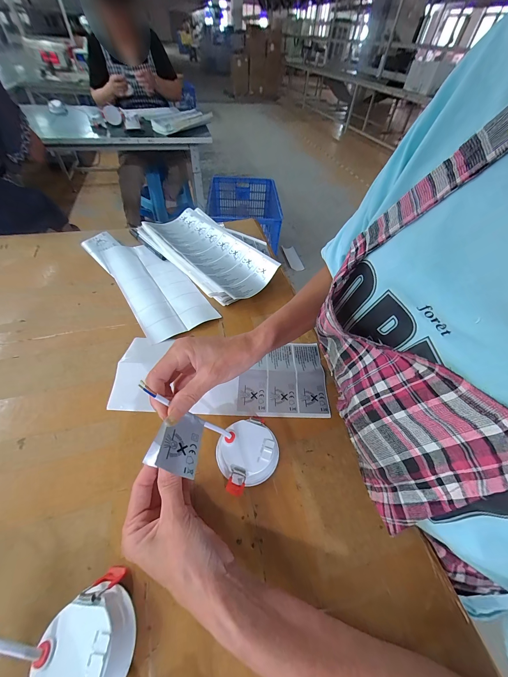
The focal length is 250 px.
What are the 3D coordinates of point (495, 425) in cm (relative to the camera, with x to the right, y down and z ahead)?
(12.7, 4.6, 13.0)

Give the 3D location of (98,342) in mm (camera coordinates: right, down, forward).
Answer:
(-251, 7, 398)

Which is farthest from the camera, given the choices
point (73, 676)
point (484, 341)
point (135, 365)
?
point (135, 365)

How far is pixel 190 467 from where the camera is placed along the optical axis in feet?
0.73

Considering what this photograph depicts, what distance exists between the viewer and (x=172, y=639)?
207 millimetres

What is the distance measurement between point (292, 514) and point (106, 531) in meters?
0.19

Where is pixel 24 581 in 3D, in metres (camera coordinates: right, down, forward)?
(-0.206, 0.218, 0.223)

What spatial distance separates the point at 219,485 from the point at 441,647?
230 mm

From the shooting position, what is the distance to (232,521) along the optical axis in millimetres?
259

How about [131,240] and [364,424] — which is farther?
[131,240]

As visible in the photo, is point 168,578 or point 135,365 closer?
point 168,578

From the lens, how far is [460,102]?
168 millimetres

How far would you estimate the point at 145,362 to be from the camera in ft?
1.17

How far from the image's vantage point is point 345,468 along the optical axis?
295mm

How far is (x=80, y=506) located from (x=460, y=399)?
35.3cm

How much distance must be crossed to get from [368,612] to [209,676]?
0.14m

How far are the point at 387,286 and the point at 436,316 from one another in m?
0.04

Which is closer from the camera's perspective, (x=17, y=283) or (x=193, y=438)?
(x=193, y=438)

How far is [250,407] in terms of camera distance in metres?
0.34

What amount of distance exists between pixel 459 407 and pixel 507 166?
144 mm

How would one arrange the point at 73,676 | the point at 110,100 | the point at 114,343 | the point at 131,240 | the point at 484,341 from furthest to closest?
the point at 110,100 → the point at 131,240 → the point at 114,343 → the point at 73,676 → the point at 484,341

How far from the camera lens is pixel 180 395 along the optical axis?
9.39 inches

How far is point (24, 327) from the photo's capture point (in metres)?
0.41
